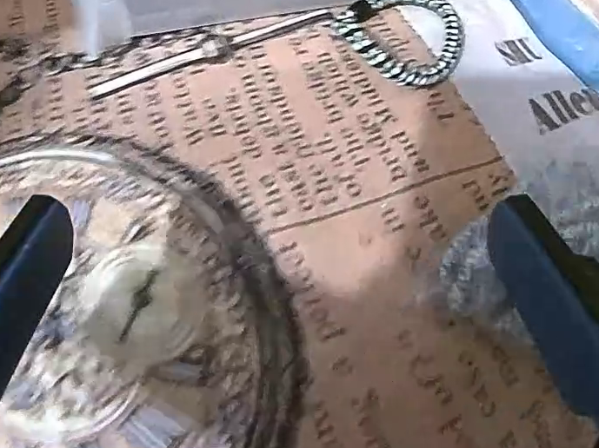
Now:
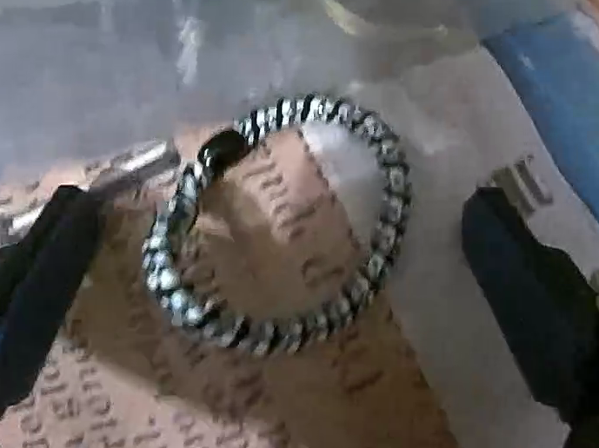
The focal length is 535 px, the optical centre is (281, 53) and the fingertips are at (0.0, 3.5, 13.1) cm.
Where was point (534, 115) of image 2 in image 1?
[527, 20]
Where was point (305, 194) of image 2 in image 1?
[403, 35]
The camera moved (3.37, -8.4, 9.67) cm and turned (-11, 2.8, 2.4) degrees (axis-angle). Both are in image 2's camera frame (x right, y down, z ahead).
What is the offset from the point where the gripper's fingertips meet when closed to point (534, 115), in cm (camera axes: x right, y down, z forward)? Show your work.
In image 1: (527, 20)
Lens distortion: large, but it mostly cancels out here
Without the rotation = (527, 20) rotated by (11, -2.8, -2.4) degrees = (500, -94)
Shift in y = -94 − 115 = -209 px
Pixels from centre = -94 − 53 = -147 px
Depth = (focal length × move down − pixels from centre × move ahead) ÷ shift = (535 × (-8.4) − (-147) × 9.67) ÷ (-209) = (-4494 − (-1421.49)) ÷ (-209) = -3072.51 ÷ (-209) = 14.7 cm
Right of the camera ≈ 7.6 cm
Down from the camera ≈ 1.9 cm
Offset = (right, down, depth) − fingertips = (7.6, 1.9, 14.7) − (0.0, 3.5, 13.1) = (7.6, -1.6, 1.6) cm
Between the fingers? no
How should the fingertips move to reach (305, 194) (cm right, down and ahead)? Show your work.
In image 1: (403, 35)
Lens distortion: small
Without the rotation = (403, 35) rotated by (11, -2.8, -2.4) degrees = (375, -74)
Shift in y = -74 − 194 = -268 px
Pixels from centre = -74 − 53 = -127 px
Depth = (focal length × move down − pixels from centre × move ahead) ÷ shift = (535 × (-8.4) − (-127) × 9.67) ÷ (-268) = (-4494 − (-1228.09)) ÷ (-268) = -3265.91 ÷ (-268) = 12.2 cm
Right of the camera = (x − centre x) × depth ÷ focal length = (305 − 281) × 12.2 ÷ 535 = 0.5 cm
Down from the camera = (y − centre y) × depth ÷ focal length = (194 − 53) × 12.2 ÷ 535 = 3.2 cm
Offset = (right, down, depth) − fingertips = (0.5, 3.2, 12.2) − (0.0, 3.5, 13.1) = (0.5, -0.3, -0.9) cm
Between the fingers? yes
